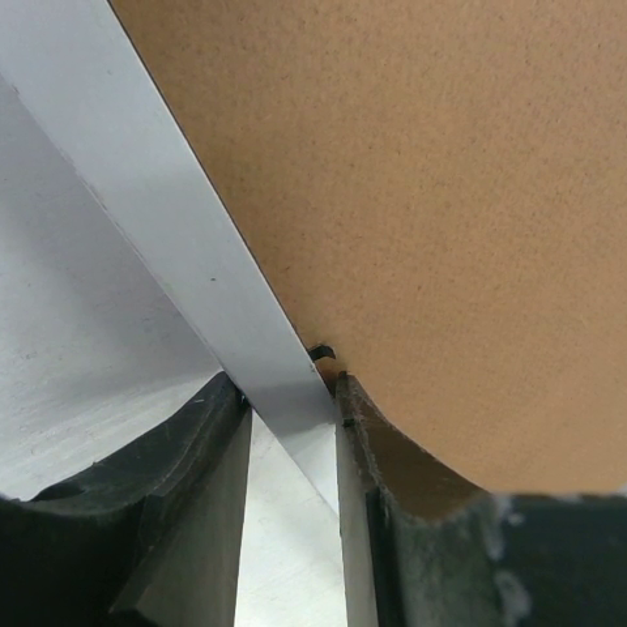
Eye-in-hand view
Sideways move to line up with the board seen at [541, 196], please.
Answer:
6.5 cm to the right, more or less.
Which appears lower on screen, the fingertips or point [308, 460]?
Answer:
Point [308, 460] is lower in the 2D image.
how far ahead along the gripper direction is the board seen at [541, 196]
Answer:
3.6 cm from the fingertips.
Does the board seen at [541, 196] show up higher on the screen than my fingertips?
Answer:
Yes.
